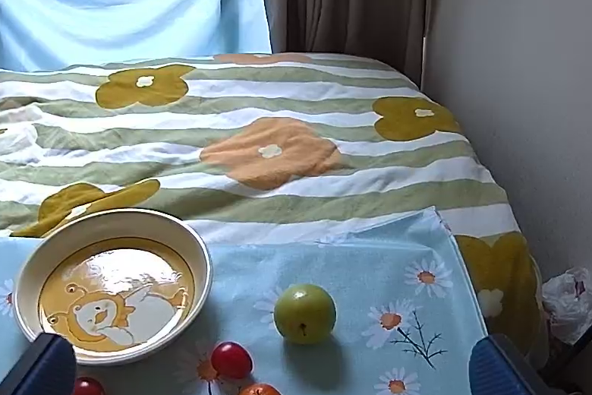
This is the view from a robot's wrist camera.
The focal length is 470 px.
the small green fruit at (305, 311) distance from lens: 38.9 centimeters
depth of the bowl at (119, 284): 45.3 centimeters
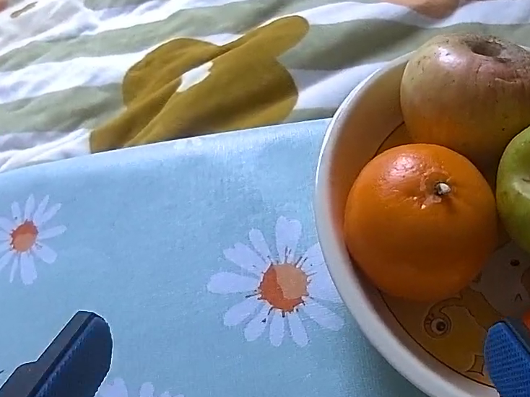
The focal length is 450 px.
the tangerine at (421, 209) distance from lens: 14.6 centimeters
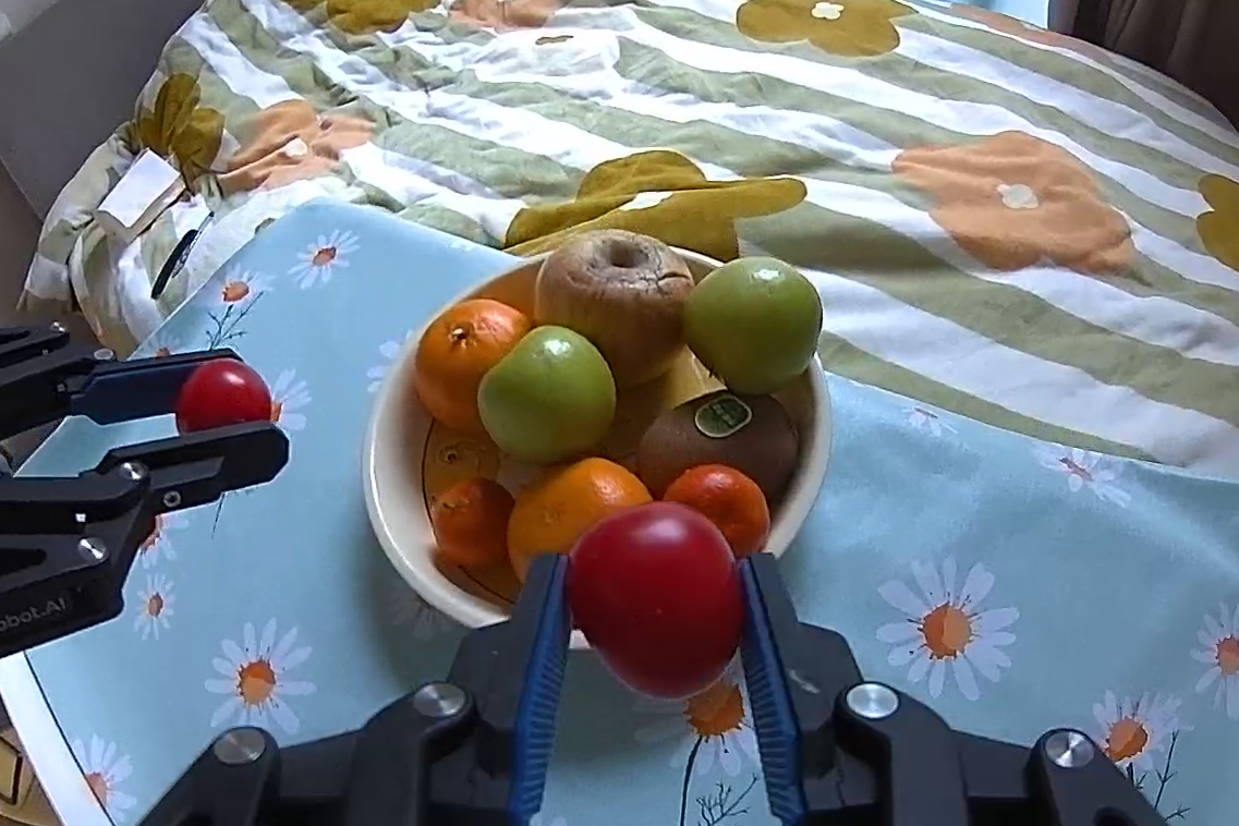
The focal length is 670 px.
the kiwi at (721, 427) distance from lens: 25.4 centimeters
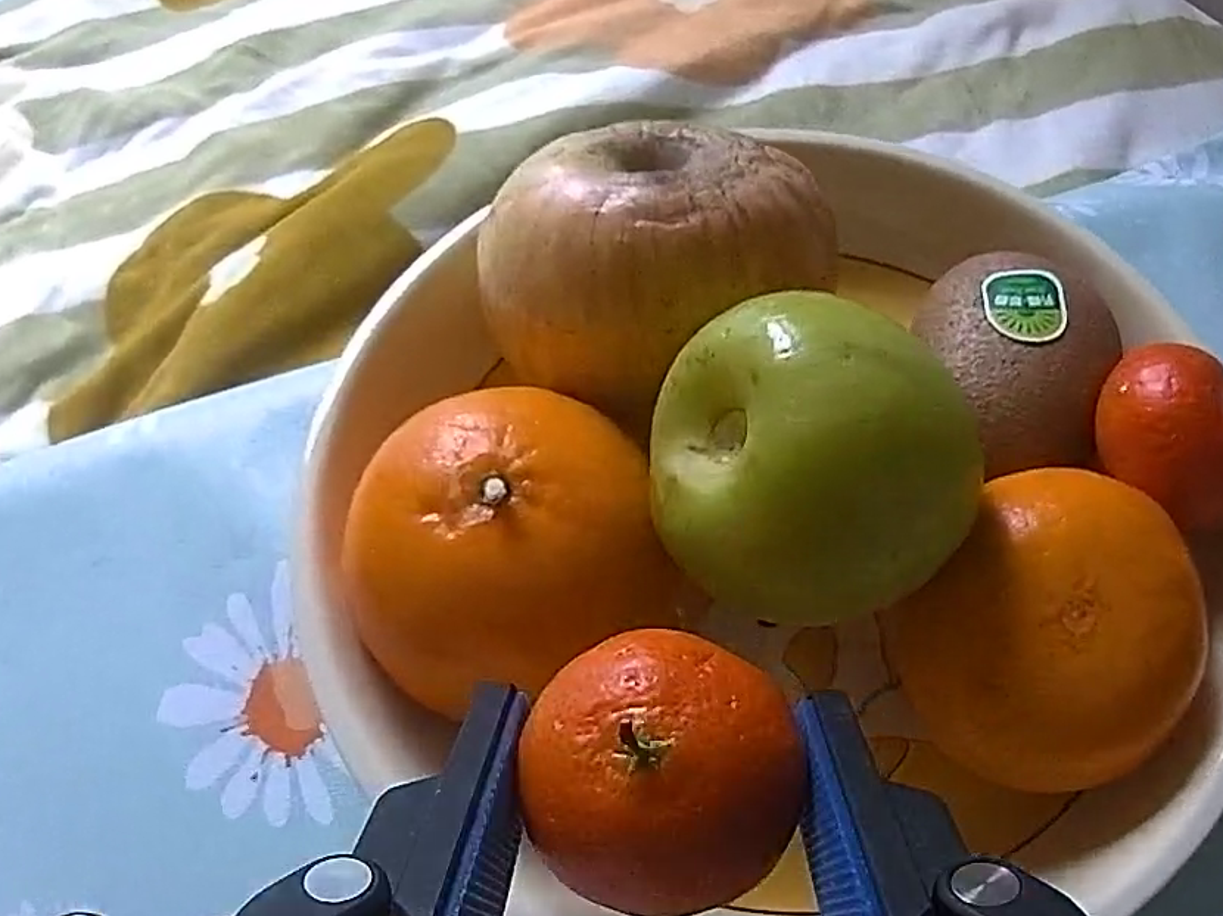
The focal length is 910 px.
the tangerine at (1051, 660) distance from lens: 13.2 centimeters
